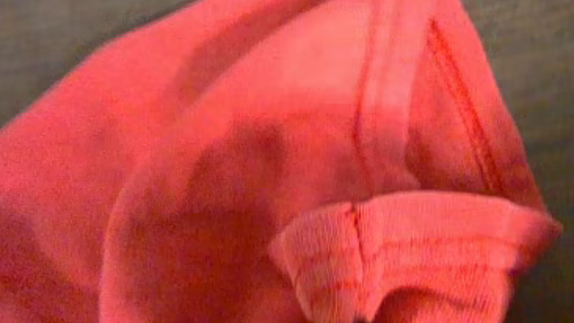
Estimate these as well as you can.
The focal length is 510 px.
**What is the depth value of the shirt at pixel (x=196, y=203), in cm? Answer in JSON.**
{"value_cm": 14.7}

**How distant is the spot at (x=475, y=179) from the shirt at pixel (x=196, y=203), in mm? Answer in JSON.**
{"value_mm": 78}

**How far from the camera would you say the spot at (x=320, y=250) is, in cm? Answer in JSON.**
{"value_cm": 11.7}

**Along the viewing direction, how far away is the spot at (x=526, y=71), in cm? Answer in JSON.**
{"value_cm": 13.9}

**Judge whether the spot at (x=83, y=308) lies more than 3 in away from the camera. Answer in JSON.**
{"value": true}

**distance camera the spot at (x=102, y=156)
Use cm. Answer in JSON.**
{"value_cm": 15.7}

